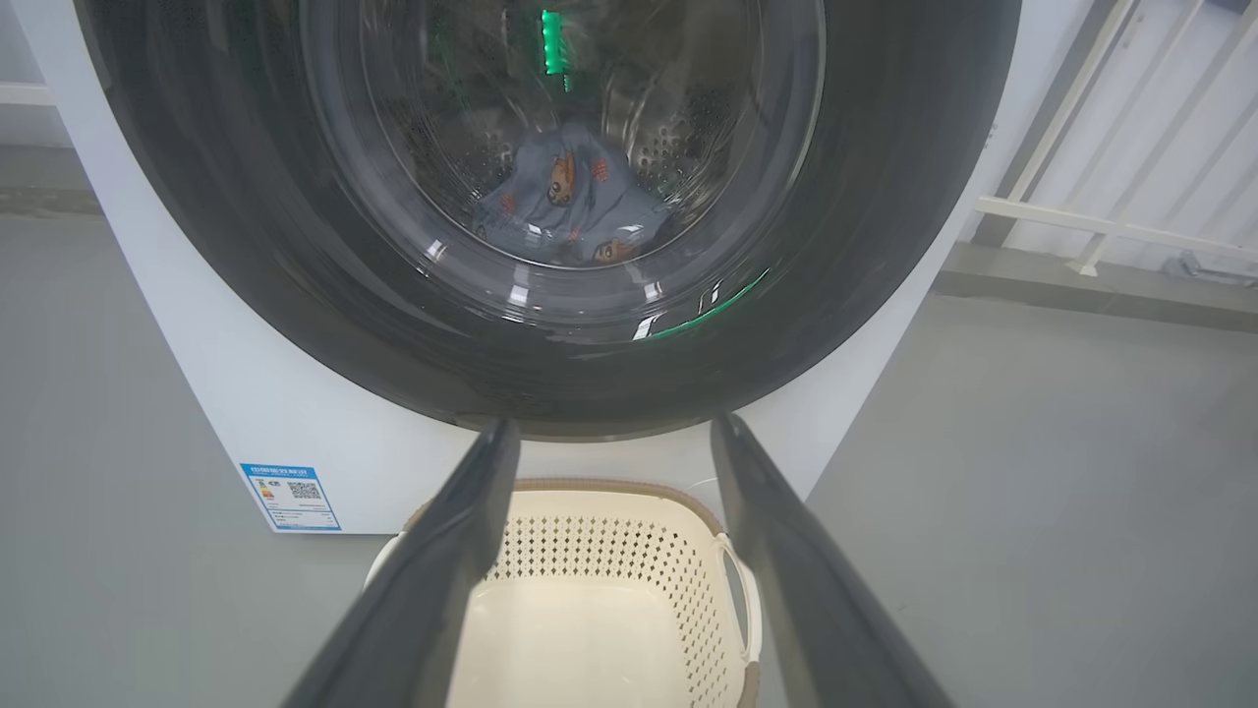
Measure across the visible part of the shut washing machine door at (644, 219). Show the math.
Real span ≈ 45.0 cm
Edges: (174, 219), (944, 219)
Apparent span = 944 - 174 = 770 px
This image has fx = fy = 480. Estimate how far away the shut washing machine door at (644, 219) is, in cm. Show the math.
Distance = focal length * real span / apparent span = 480 * 45.0 / 770 = 28.1 cm
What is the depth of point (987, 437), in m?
0.788
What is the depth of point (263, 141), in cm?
26.0
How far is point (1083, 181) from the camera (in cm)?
120.8
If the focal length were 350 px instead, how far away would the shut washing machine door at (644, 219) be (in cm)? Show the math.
Distance = focal length * real span / apparent span = 350 * 45.0 / 770 = 20.5 cm
